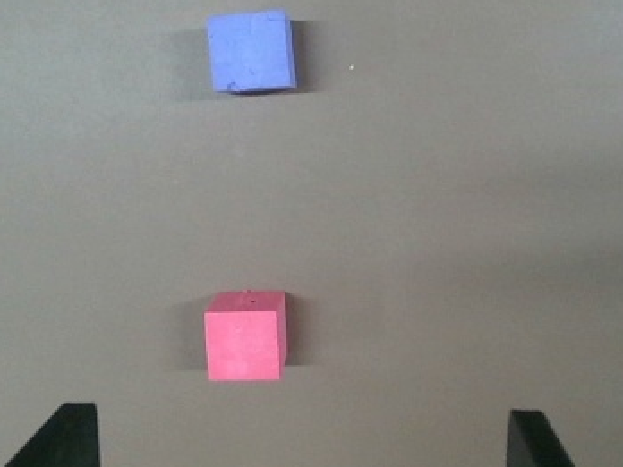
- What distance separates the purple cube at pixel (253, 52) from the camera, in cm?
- Somewhere near 53.4 cm.
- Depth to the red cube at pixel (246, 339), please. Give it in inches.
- It's 22.8 in away.
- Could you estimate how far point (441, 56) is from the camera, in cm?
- 58.3 cm from the camera.
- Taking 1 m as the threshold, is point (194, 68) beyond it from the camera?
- No.
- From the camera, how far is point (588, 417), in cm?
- Close to 63.2 cm.
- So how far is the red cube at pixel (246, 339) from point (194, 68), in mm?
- Somewhere around 234 mm.
